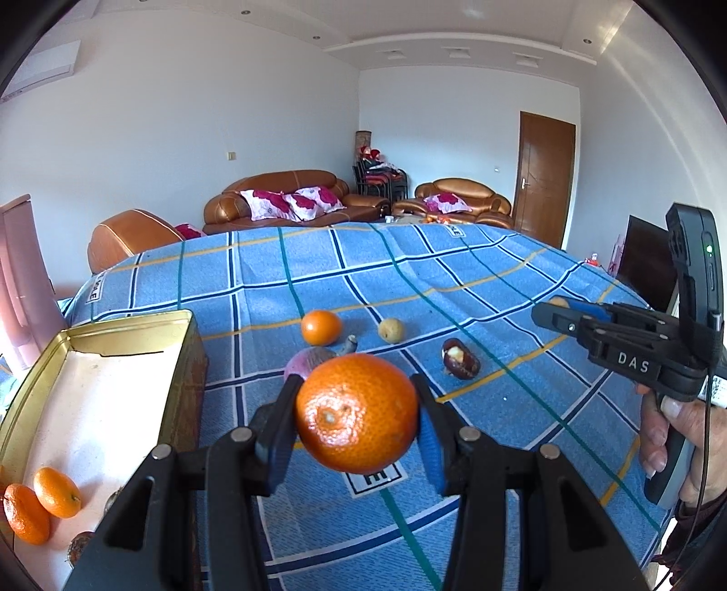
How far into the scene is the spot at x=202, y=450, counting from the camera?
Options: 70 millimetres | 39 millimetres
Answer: 70 millimetres
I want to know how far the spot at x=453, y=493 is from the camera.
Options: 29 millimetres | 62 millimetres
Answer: 62 millimetres
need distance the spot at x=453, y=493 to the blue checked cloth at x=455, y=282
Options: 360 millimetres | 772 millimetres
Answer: 360 millimetres
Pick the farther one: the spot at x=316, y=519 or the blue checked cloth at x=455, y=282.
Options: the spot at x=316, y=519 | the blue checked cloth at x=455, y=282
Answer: the blue checked cloth at x=455, y=282
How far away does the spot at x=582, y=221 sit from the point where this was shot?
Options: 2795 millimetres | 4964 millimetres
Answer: 2795 millimetres
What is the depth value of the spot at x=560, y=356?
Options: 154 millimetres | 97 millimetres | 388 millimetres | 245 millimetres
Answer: 245 millimetres
